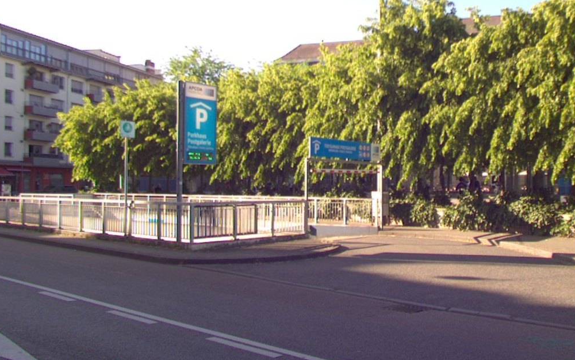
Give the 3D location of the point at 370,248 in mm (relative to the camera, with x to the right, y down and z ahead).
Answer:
(2137, 1705, 14558)

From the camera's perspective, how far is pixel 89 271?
1115cm

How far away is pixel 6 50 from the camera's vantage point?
6406 cm

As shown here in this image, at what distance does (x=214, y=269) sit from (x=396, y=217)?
1100 centimetres

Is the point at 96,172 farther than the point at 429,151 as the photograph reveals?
Yes

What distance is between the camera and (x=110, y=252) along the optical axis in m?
14.2

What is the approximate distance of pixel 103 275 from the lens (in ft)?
34.9

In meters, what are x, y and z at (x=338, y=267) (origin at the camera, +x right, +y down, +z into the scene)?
(1.04, 1.71, 11.54)

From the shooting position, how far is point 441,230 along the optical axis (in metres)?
19.3

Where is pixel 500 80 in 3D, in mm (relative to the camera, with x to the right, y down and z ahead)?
(6110, -2772, 16030)

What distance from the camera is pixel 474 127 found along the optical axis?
16.4 meters

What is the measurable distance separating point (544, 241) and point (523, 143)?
3.03 meters

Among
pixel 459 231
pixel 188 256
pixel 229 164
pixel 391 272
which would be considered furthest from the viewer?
pixel 229 164

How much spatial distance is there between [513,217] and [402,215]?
4917 millimetres

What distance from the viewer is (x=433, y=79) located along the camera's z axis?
19.1m

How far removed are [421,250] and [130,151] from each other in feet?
77.9

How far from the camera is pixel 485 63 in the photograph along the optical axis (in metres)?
16.8

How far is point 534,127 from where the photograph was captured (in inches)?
599

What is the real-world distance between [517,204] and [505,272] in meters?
7.38

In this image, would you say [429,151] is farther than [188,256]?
Yes

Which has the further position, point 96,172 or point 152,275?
point 96,172

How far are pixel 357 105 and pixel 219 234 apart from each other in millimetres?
9885

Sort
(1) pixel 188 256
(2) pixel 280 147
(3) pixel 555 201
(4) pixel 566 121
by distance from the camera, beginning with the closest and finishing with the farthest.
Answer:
(1) pixel 188 256 < (4) pixel 566 121 < (3) pixel 555 201 < (2) pixel 280 147
